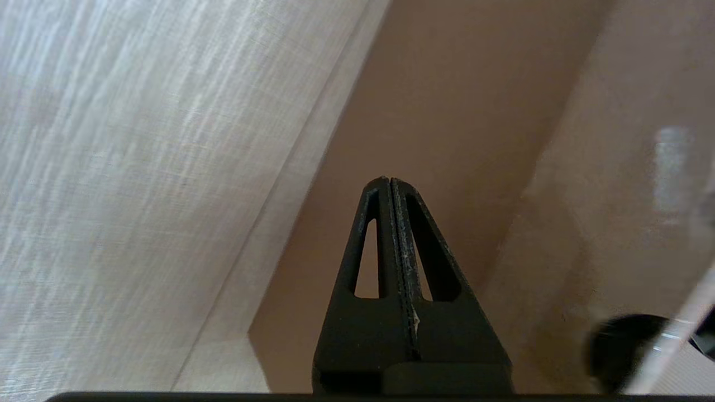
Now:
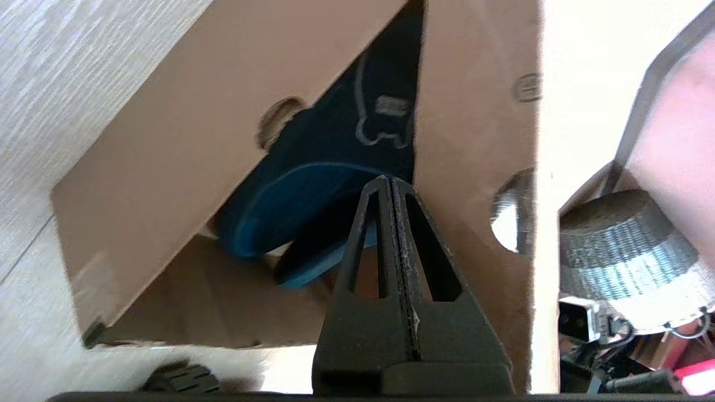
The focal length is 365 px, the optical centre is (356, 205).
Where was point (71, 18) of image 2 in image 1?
out of view
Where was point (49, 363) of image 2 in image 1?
out of view
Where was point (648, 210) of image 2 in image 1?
out of view
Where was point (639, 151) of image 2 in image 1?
out of view
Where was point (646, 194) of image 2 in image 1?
out of view
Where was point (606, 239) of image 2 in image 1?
out of view
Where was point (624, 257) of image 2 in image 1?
out of view
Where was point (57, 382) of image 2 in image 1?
out of view
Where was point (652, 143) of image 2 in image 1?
out of view
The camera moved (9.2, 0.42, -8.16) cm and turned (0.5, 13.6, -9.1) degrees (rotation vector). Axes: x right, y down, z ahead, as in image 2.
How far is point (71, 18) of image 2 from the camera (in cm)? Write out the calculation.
Match in image 1: out of view, so can't triangulate
Estimated depth ≈ 18.0 cm
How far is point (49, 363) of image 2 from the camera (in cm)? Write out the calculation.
Match in image 1: out of view, so can't triangulate
Estimated depth ≈ 31.1 cm
